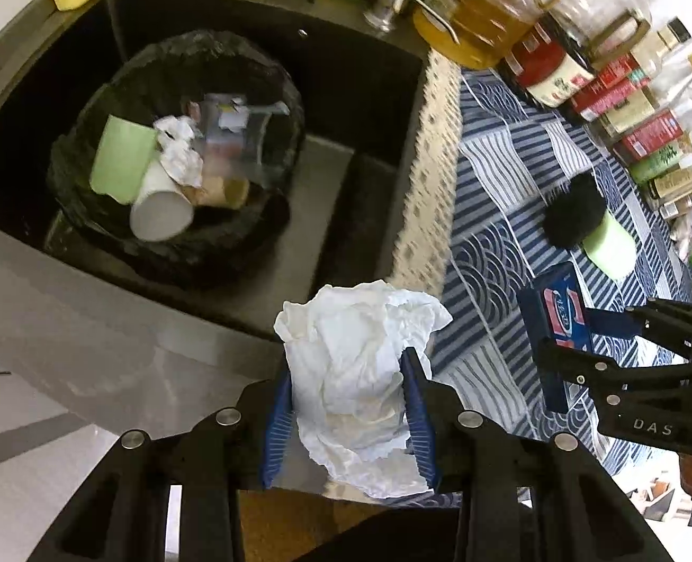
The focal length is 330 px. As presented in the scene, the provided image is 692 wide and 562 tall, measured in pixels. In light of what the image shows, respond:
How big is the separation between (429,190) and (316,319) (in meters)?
0.16

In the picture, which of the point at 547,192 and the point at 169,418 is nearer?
the point at 169,418

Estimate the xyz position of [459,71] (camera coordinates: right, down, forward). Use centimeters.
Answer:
(12.1, -22.3, 28.3)

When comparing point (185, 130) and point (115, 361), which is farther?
point (185, 130)

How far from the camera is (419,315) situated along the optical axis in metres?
0.12

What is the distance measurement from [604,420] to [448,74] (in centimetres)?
32.3

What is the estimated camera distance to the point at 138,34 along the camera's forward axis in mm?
263

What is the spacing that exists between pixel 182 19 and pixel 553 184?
0.46 metres

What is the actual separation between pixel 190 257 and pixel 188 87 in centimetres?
23.0

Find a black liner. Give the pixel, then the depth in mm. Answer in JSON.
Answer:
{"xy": [176, 155], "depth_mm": 288}

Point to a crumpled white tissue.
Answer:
(359, 346)

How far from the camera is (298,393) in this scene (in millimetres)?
108

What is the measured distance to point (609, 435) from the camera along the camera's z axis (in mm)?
99

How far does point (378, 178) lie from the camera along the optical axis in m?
0.43

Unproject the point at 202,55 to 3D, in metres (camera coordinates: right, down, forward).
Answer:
(-0.158, -0.243, 0.269)

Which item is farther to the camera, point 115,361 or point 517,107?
point 517,107

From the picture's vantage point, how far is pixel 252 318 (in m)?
0.35

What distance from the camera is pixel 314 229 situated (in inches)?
15.53

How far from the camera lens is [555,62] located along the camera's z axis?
24.0cm
